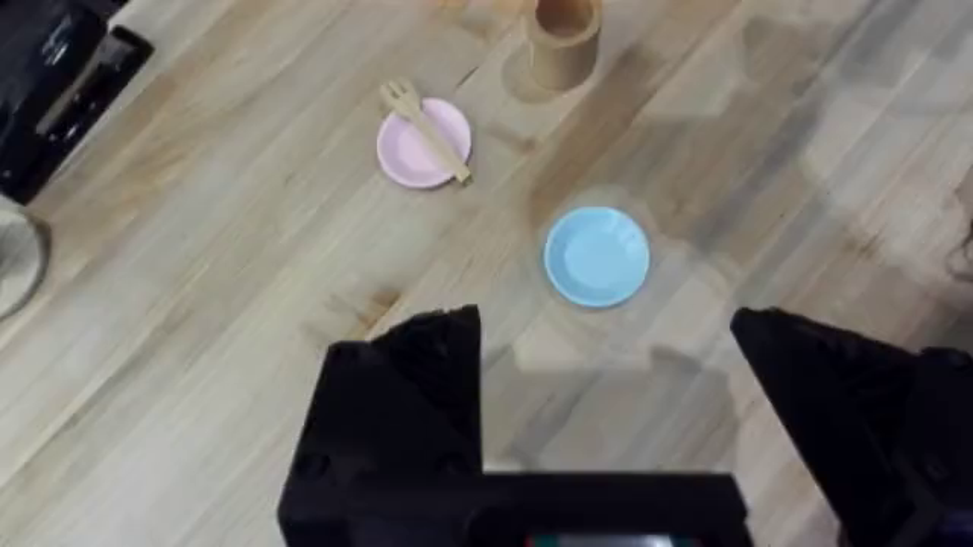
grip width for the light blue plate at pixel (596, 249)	3.1 in
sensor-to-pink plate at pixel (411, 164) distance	18.3 in
